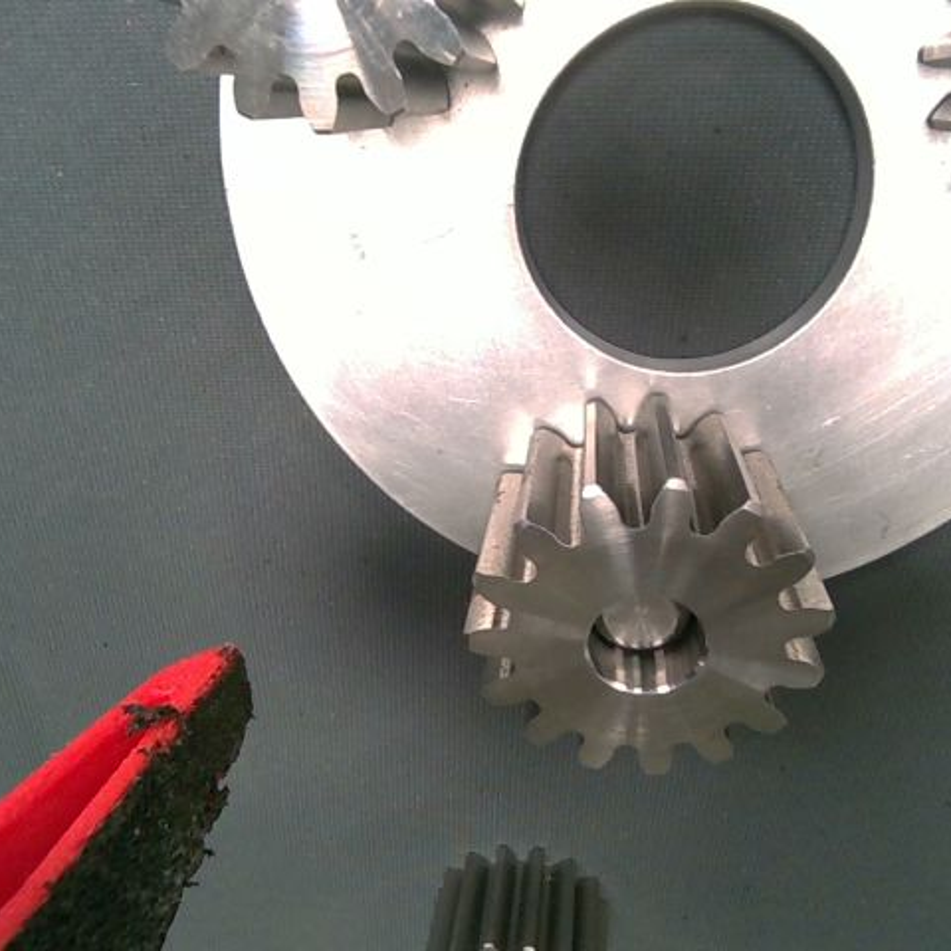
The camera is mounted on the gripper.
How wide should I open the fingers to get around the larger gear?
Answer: 4.8 cm
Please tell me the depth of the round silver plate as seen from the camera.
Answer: 12.3 cm
